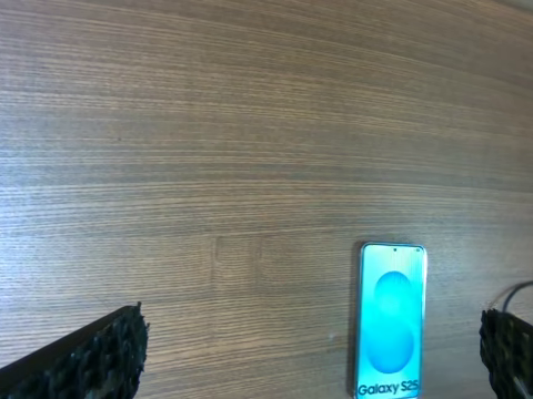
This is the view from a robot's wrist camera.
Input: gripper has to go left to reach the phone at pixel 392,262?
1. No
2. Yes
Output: 1.
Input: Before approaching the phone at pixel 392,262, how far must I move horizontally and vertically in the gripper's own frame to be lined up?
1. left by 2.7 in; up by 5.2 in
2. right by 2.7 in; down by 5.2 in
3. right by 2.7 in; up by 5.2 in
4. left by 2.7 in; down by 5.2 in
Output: 2.
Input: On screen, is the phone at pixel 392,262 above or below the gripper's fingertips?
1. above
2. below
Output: 1.
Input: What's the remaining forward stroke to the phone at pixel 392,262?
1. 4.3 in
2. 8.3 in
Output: 2.
